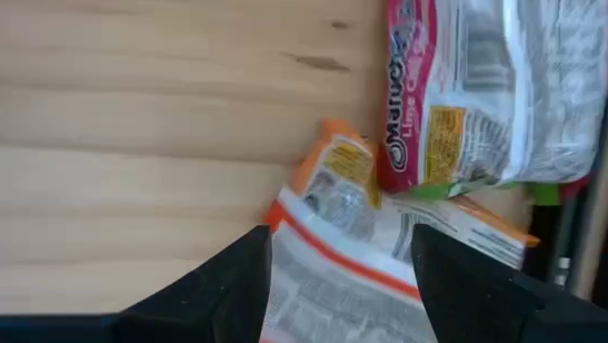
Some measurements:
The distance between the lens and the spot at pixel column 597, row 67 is 178 mm.
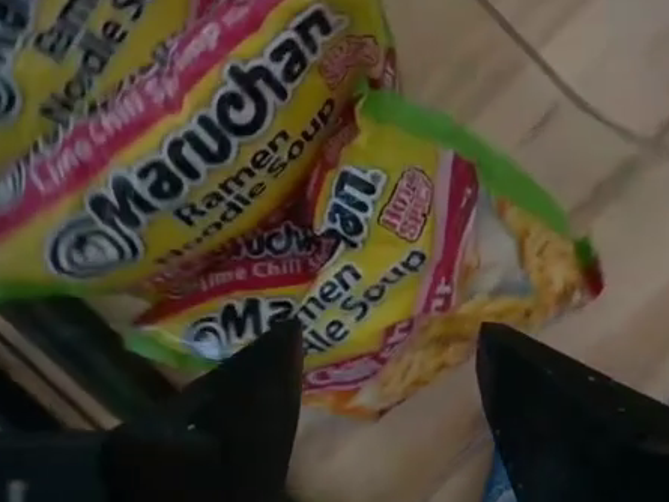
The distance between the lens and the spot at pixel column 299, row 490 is 231 mm.
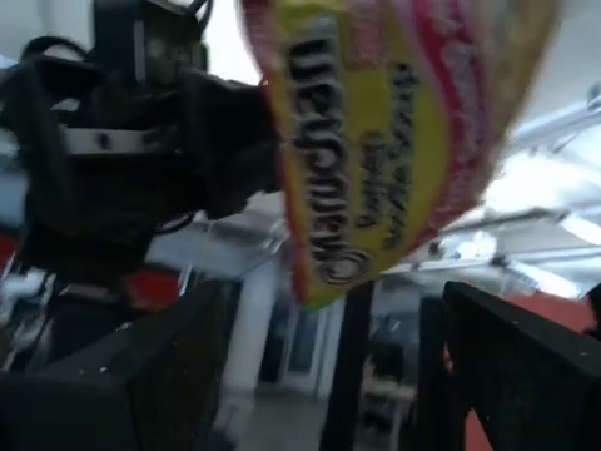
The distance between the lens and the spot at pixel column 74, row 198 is 137 mm.
